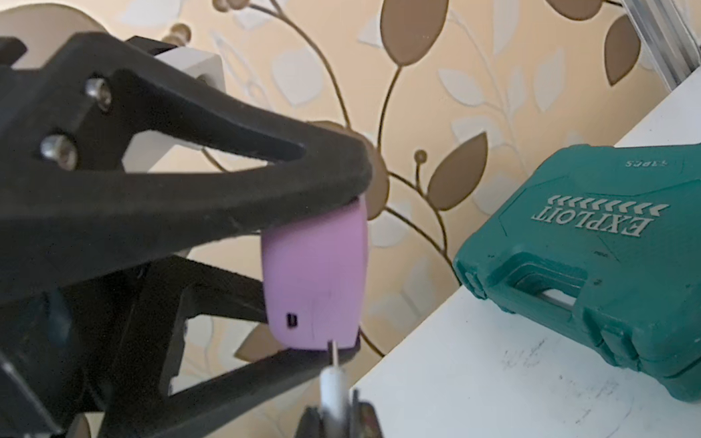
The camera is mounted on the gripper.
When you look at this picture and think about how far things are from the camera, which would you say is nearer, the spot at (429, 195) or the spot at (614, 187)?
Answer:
the spot at (614, 187)
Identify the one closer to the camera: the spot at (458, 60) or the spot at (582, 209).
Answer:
the spot at (582, 209)
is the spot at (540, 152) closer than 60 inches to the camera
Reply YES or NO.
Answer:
YES
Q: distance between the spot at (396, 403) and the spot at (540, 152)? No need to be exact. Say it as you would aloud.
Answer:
fourteen inches
